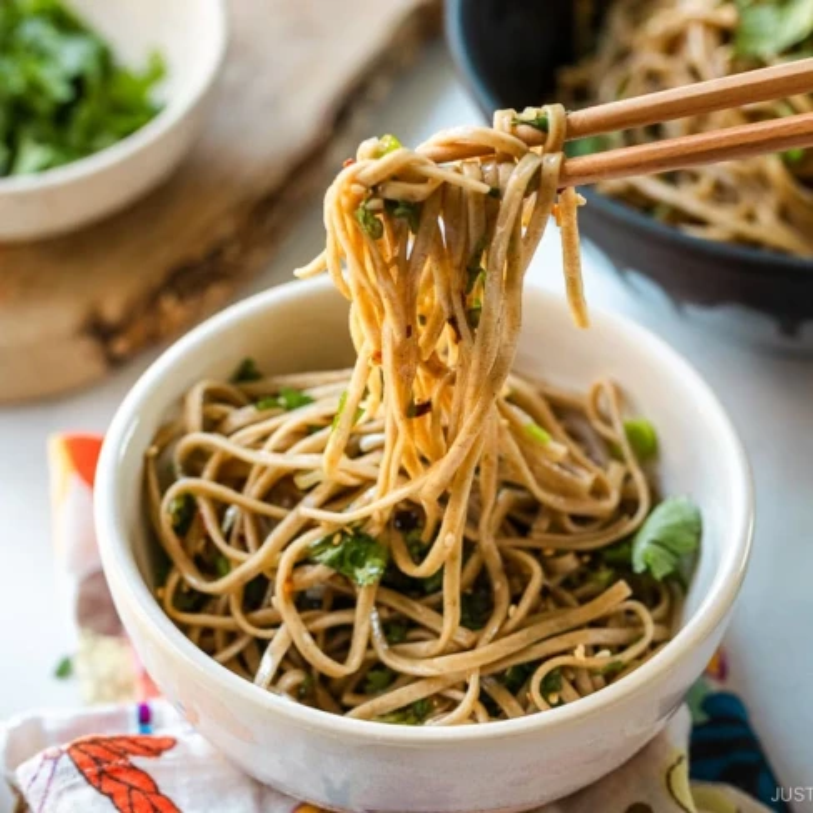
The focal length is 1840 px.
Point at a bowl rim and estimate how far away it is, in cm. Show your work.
Position in the image: (395, 733)
Opposite edges: (95, 518), (745, 568)
Size in pixels = sqrt((745 - 95)**2 + (568 - 518)**2) = 652 px
Real size ~ 14.5 cm
Distance = focal length * real size / size in pixels = 1840 * 14.5 / 652 = 40.9 cm
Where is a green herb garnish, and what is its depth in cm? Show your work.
Position in the image: (352, 555)
Opposite edges: (312, 545), (385, 565)
Size in pixels = sqrt((385 - 312)**2 + (565 - 545)**2) = 76 px
Real size ~ 1.8 cm
Distance = focal length * real size / size in pixels = 1840 * 1.8 / 76 = 43.6 cm
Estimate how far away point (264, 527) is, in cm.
44.9
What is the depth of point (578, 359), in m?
0.473
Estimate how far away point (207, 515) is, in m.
0.444
